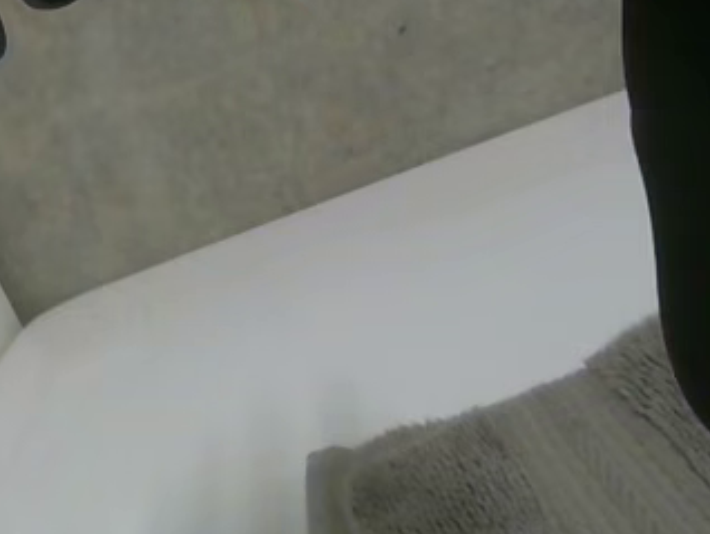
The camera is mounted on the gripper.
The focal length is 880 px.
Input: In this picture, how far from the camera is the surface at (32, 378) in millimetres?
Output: 535 millimetres
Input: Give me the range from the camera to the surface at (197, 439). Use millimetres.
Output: 383 millimetres
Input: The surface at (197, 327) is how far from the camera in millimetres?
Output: 517 millimetres
